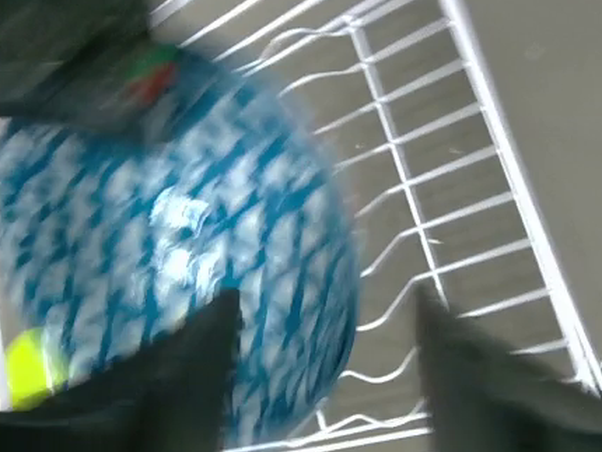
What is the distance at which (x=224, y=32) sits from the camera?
47.3 centimetres

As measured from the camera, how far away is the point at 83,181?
6.17 inches

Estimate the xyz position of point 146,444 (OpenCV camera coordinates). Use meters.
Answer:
(-0.020, 0.028, 0.070)

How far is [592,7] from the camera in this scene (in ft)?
1.05

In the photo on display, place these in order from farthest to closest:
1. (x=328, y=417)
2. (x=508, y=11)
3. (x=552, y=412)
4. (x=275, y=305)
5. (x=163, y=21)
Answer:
(x=163, y=21) → (x=328, y=417) → (x=508, y=11) → (x=275, y=305) → (x=552, y=412)

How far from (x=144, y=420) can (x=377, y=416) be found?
0.33 meters

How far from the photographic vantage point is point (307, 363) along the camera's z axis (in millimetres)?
151

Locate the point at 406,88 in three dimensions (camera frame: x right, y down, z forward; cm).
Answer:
(7.4, -9.5, 37.8)

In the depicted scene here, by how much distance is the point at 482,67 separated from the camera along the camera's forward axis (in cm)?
35.2

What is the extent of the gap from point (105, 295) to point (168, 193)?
36 mm

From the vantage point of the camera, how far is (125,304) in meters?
0.16

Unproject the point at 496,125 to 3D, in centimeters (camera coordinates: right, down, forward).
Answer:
(12.4, -6.4, 34.3)

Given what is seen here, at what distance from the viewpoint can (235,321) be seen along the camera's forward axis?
130mm

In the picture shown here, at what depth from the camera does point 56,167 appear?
158 millimetres

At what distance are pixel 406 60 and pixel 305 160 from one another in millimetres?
258

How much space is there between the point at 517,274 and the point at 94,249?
25.8 cm

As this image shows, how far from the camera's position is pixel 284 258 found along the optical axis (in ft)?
0.49

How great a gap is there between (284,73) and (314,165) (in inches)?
11.84

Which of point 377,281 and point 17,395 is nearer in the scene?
point 377,281

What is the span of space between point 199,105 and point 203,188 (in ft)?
0.07

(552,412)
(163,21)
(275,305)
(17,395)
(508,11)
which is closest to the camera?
(552,412)

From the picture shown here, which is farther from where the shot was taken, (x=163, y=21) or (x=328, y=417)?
(x=163, y=21)

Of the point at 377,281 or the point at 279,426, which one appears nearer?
the point at 279,426
